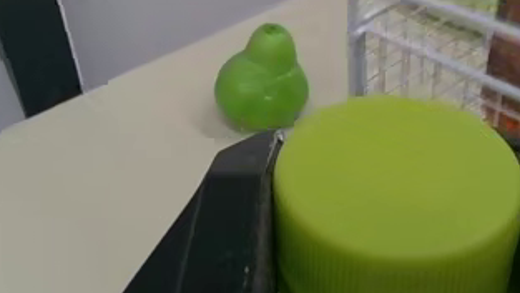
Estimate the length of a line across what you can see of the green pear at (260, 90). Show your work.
Actual size ≈ 7.5 cm
Opposite edges: (231, 123), (294, 53)
Size in pixels = sqrt((294 - 231)^2 + (123 - 53)^2) = 94 px
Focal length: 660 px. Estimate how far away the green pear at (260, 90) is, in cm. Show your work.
Distance = focal length * actual size / size in pixels = 660 * 7.5 / 94 = 52.7 cm
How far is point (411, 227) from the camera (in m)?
0.073
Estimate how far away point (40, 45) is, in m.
0.669
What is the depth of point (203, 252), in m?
0.067
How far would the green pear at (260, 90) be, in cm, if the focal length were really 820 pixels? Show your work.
Distance = focal length * actual size / size in pixels = 820 * 7.5 / 94 = 65.4 cm
